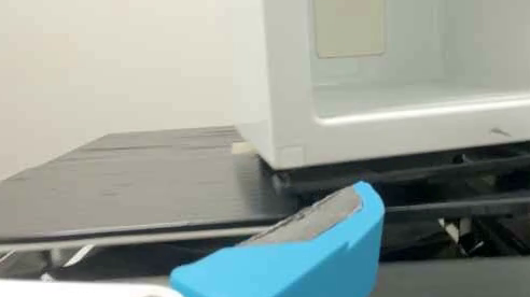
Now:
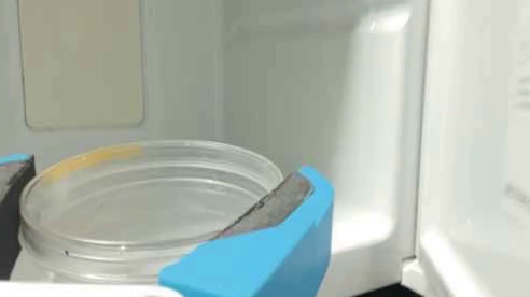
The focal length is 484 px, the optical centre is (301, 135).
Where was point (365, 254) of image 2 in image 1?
out of view
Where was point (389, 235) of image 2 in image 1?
out of view
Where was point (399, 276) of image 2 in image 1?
out of view
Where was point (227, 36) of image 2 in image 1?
out of view
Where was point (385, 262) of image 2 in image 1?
out of view
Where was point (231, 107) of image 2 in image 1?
[447, 40]
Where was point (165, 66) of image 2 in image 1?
[397, 12]
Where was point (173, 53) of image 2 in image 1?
[404, 1]
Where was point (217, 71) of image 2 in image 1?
[435, 14]
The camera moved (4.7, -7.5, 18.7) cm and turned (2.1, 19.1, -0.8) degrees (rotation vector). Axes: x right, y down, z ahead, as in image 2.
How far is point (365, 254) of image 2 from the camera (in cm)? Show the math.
Match in image 1: out of view, so can't triangulate
Depth: about 28.2 cm
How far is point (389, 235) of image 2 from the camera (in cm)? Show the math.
Match in image 1: out of view, so can't triangulate
Depth: about 29.1 cm
